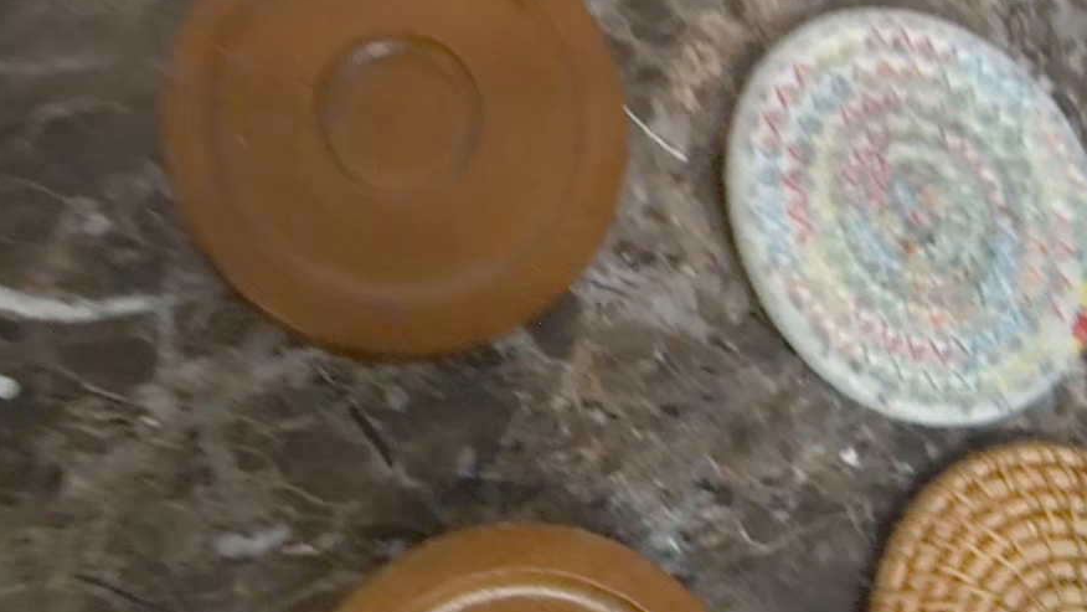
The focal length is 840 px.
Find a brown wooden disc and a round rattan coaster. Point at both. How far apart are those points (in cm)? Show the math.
Brown wooden disc: at (396, 96), depth ≈ 20.4 cm
Round rattan coaster: at (1050, 581), depth ≈ 19.7 cm
Offset across the image ≈ 18.9 cm
Depth offset = 20.4 - 19.7 = 0.7 cm
Total distance = sqrt(offset across the image^2 + depth offset^2) = sqrt(18.9^2 + 0.7^2) = 18.9 cm
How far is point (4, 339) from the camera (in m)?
0.179
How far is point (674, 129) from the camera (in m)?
0.221
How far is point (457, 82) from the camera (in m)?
0.207
